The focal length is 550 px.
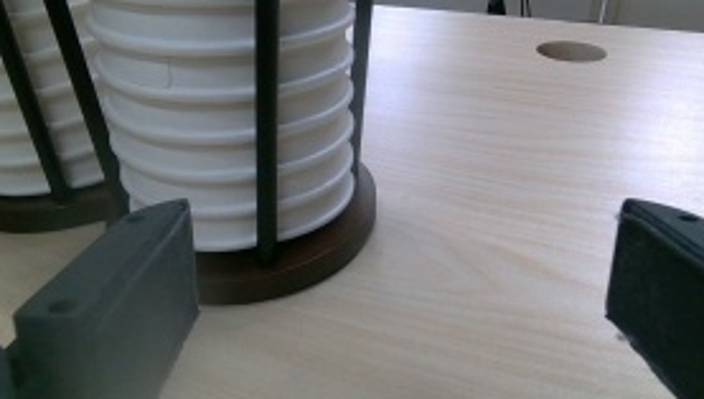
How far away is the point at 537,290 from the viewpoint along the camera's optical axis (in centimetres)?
19.2

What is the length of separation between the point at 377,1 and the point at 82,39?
152.5cm

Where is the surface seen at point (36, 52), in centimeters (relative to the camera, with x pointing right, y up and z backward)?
(-11.7, 5.5, -20.3)

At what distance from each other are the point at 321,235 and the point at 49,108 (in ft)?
0.39

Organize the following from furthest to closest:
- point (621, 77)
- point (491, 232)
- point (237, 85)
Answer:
point (621, 77), point (491, 232), point (237, 85)

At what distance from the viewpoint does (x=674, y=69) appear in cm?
36.8

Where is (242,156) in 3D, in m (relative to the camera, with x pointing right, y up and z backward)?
(-0.034, 0.014, -0.173)

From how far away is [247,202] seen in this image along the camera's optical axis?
18.1 centimetres

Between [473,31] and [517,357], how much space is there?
342 mm

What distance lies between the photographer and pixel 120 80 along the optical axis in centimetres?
16.8

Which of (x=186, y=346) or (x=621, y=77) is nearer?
(x=186, y=346)

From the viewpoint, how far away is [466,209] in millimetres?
236

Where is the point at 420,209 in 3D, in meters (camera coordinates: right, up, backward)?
(0.029, -0.004, -0.237)

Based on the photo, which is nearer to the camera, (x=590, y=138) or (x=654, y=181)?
(x=654, y=181)

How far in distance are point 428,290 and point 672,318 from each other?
0.373 ft

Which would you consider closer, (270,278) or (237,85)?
(237,85)

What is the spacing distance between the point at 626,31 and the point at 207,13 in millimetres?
397

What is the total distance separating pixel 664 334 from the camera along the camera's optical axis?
85mm

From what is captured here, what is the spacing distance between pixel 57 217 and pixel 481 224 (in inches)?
6.90

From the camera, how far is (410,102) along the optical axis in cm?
33.2

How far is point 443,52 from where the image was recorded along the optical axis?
40.8cm

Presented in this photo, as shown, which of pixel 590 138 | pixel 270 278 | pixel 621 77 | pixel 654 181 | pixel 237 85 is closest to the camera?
pixel 237 85

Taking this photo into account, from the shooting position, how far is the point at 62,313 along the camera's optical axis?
2.59 inches
